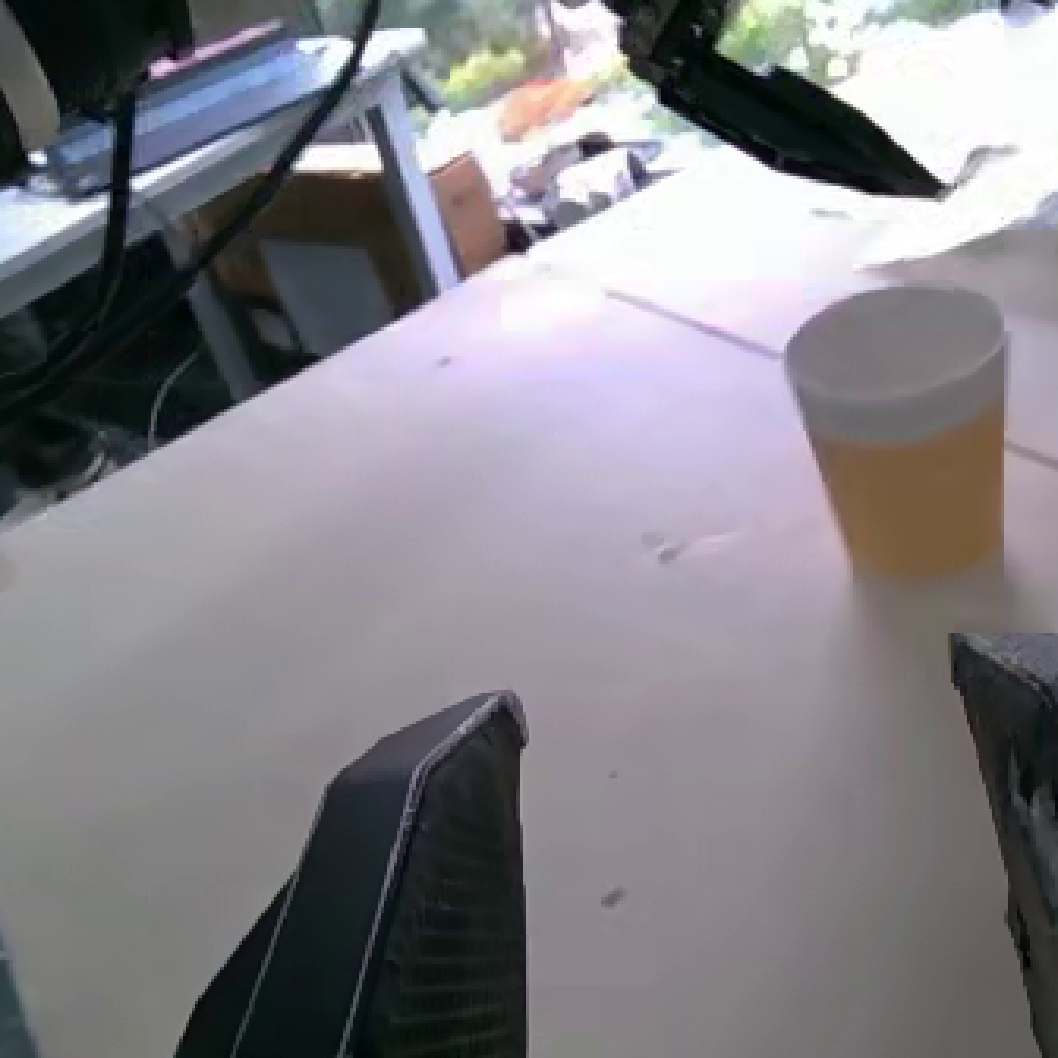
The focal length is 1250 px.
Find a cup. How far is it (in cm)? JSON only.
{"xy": [898, 366], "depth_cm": 40.8}
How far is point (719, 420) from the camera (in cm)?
55.0
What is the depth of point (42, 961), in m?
0.408
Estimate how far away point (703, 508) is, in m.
0.496
